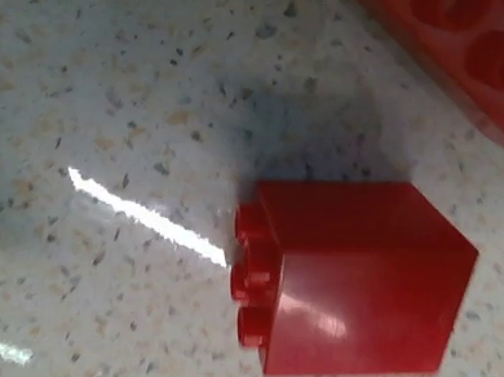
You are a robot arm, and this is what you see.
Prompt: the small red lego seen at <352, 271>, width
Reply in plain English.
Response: From the image, the width of the small red lego seen at <352, 271> is estimated at 5.1 cm.

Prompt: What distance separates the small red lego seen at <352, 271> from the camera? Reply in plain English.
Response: From the viewpoint of this photo, the small red lego seen at <352, 271> is 9.4 cm away.

